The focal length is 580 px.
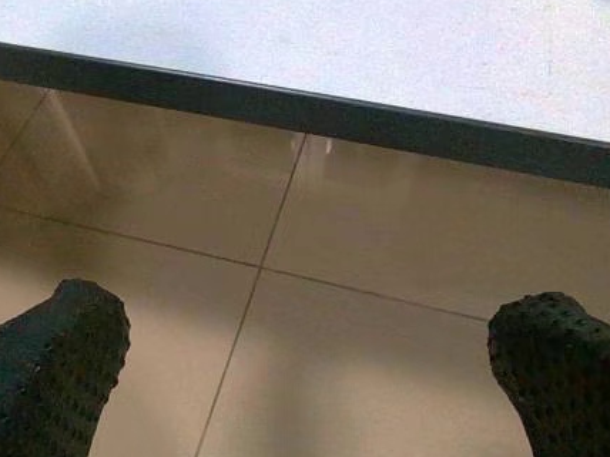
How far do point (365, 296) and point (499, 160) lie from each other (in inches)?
30.10

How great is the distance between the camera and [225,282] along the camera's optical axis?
0.938 metres

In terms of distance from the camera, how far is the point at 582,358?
0.078 metres

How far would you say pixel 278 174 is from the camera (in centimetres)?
106.0

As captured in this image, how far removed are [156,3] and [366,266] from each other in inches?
31.36

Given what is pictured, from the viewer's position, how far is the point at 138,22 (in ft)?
0.575

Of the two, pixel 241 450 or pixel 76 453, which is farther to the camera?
pixel 241 450

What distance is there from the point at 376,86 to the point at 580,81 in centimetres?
5.4

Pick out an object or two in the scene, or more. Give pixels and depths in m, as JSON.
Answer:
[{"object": "tiled floor", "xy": [282, 397], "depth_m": 0.833}]

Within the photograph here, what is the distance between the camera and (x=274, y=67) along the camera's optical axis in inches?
6.50

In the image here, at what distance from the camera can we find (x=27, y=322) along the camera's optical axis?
0.248 ft

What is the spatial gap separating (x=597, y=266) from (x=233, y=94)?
915 millimetres

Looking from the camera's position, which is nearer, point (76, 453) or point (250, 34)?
point (76, 453)

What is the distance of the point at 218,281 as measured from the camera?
0.940 meters

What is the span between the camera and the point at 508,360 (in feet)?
0.319

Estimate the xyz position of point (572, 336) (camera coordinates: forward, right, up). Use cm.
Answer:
(8.2, 3.7, -1.5)

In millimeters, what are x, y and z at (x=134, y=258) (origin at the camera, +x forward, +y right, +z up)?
(964, -289, -52)

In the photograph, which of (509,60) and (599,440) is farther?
(509,60)
